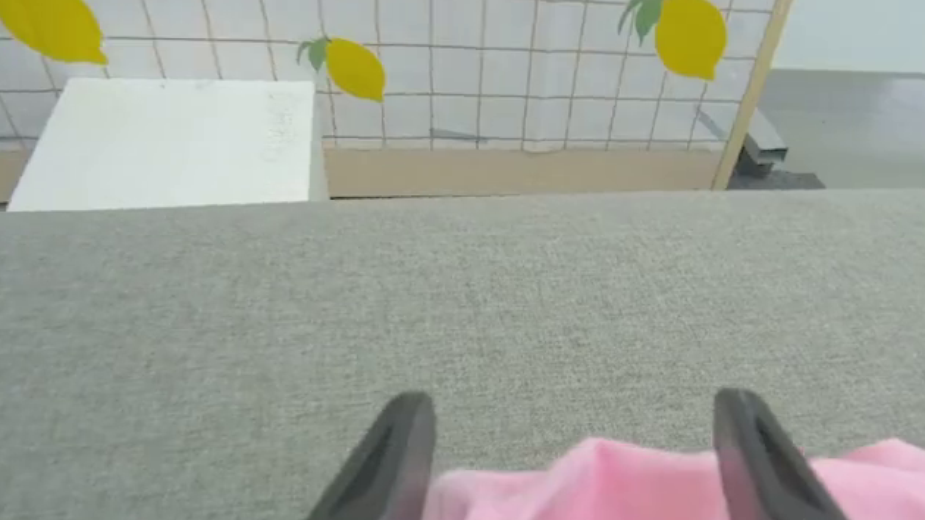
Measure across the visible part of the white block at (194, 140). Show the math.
Real size ≈ 22.9 cm
Endpoints: (37, 145), (320, 137)
Size in pixels = √((320 − 37)² + (145 − 137)²) = 283 px
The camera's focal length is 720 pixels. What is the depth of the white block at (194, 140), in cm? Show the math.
Distance from the camera = focal length × real size ÷ size in pixels = 720 × 22.9 ÷ 283 = 58.3 cm
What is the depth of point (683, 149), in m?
0.83
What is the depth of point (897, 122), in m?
1.09
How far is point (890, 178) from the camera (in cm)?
100.9
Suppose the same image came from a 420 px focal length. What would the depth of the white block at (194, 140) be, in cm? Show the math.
Distance from the camera = focal length × real size ÷ size in pixels = 420 × 22.9 ÷ 283 = 34.0 cm
